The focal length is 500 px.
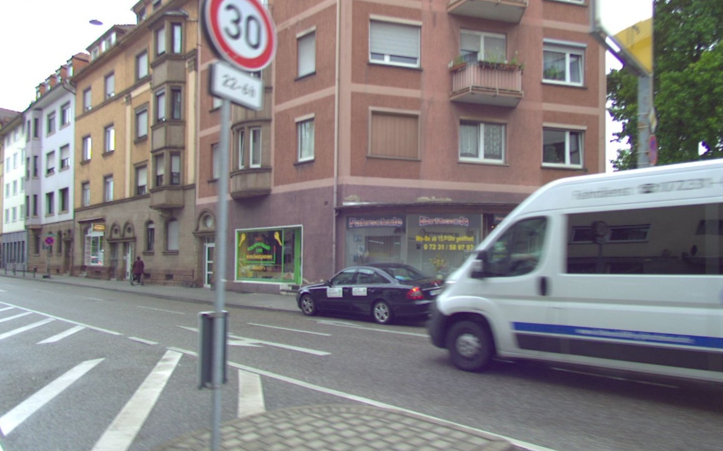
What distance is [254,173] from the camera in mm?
20520

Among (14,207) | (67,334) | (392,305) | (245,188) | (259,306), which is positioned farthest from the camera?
(14,207)

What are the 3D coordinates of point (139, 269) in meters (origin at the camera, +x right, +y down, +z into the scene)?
(-11.92, 2.30, 26.93)

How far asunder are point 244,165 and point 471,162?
31.8 feet

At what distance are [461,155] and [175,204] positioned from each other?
14766mm

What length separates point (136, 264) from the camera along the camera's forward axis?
88.4 feet

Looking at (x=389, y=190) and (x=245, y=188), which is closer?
(x=389, y=190)

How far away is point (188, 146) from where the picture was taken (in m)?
25.4

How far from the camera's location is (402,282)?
1207 centimetres

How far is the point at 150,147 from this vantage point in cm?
2850

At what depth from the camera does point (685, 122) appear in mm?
23206

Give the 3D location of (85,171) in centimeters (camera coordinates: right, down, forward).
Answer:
(-1953, -367, 3579)

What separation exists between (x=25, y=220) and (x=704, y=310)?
51.2m

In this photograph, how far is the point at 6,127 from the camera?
55497mm

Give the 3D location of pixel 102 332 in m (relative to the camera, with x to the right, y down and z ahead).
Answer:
(-5.26, 2.12, 10.14)

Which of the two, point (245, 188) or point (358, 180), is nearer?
point (358, 180)

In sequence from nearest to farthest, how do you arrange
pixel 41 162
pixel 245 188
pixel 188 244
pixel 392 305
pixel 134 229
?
pixel 392 305 → pixel 245 188 → pixel 188 244 → pixel 134 229 → pixel 41 162

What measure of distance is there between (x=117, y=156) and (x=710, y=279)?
3340 centimetres

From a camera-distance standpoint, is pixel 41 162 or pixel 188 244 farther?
pixel 41 162

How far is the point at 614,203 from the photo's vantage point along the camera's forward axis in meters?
5.38

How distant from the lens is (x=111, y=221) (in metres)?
32.2

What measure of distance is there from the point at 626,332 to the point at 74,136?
135ft

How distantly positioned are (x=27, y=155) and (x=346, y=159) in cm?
3946
